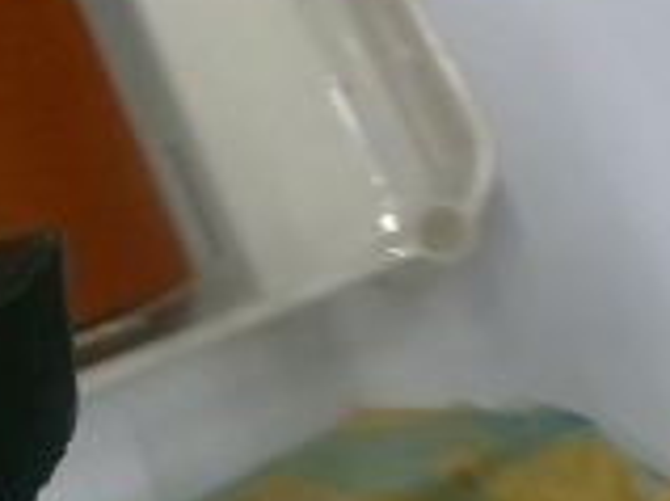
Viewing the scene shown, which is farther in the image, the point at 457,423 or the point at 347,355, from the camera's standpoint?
the point at 347,355

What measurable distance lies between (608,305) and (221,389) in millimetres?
117

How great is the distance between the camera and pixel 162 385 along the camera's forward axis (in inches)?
9.51

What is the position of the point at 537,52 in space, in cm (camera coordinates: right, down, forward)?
(6.5, -6.3, 29.0)

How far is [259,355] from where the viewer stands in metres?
0.248

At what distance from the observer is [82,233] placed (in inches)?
7.48

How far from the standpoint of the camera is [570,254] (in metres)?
0.273

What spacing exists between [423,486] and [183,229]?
0.112 meters

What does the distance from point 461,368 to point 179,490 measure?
0.273ft

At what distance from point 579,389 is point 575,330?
0.056 ft

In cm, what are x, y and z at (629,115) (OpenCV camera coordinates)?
(9.4, -4.3, 29.0)

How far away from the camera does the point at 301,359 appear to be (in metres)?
0.250

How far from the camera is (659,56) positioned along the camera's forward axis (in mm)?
297

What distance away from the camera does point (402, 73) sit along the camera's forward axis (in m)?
0.255

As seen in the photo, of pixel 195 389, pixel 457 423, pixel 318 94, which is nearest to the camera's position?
pixel 457 423

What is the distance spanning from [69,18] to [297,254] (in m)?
0.087

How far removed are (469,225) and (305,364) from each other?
0.199 ft

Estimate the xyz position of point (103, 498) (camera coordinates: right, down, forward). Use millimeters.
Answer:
(-58, 62, 231)

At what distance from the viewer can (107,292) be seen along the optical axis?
0.187m

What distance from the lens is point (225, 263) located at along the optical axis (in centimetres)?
24.9

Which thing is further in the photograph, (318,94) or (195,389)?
(318,94)

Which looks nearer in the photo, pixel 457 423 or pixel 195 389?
pixel 457 423

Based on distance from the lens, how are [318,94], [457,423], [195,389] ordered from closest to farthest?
1. [457,423]
2. [195,389]
3. [318,94]
